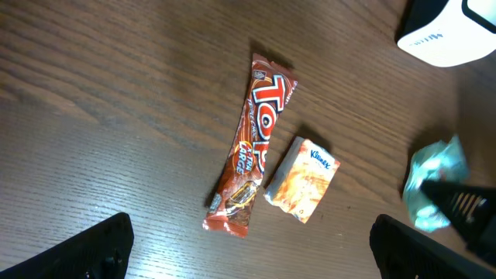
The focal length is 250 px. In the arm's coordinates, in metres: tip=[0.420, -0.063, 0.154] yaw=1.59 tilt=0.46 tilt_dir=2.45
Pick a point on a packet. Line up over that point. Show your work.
Packet: at (273, 84)
Spot straight below the gripper: (197, 157)
Gap right in the image ≈ 0.061 m
Gap up in the image ≈ 0.069 m
Image right, in the arm's axes = (cos(yaw), sin(yaw)) = (cos(1.59), sin(1.59)) = (-0.019, 1.000)
Image up, in the arm's axes = (-sin(yaw), cos(yaw)) = (-1.000, -0.019)
Move = gap right × image right + gap up × image up = 0.061 × (-0.019, 1.000) + 0.069 × (-1.000, -0.019) = (-0.070, 0.060) m
New position = tip + move = (0.420, -0.063) + (-0.070, 0.060) = (0.350, -0.003) m
Distance to move = √((-0.070)² + 0.060²) = 0.092 m
Lined up before moving (within 0.02 m)? 0.092 ≥ 0.02, so no
